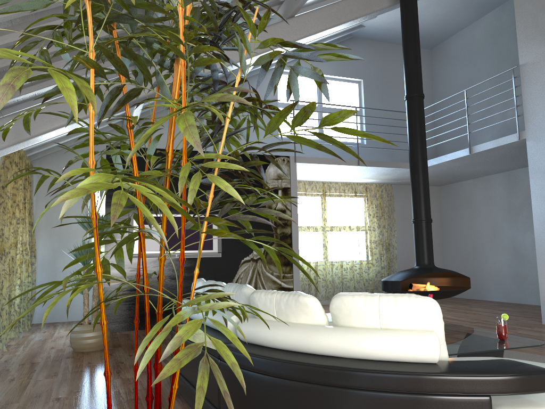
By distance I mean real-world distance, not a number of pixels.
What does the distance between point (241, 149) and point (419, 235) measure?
15.3ft

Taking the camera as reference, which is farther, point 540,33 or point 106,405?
point 540,33

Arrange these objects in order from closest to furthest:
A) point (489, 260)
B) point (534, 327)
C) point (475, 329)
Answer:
1. point (475, 329)
2. point (534, 327)
3. point (489, 260)

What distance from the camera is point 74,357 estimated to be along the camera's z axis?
4.78 metres

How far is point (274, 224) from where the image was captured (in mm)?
7497

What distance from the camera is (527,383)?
1721 millimetres

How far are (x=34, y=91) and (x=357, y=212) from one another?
17050 mm

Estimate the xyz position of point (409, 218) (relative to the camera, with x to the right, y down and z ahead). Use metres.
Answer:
(3.04, 0.30, 10.46)

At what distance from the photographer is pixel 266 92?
148cm

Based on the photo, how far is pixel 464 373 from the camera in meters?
1.74

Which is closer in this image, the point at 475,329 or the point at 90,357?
the point at 475,329

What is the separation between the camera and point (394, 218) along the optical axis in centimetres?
1652

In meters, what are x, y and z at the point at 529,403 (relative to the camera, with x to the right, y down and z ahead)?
(0.97, 0.75, 1.78)

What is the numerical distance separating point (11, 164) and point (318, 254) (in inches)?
401

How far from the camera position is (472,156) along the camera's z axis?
24.9 ft

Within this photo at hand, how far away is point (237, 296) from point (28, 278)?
1728 cm

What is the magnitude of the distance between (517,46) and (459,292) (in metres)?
5.71

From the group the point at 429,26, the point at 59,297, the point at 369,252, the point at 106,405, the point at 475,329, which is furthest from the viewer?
the point at 369,252

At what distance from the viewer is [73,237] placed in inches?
314

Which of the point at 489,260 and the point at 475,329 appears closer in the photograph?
the point at 475,329

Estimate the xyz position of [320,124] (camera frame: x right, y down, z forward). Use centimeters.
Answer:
(11, -19, 110)

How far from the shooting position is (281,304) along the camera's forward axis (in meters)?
2.25

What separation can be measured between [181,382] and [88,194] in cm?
227
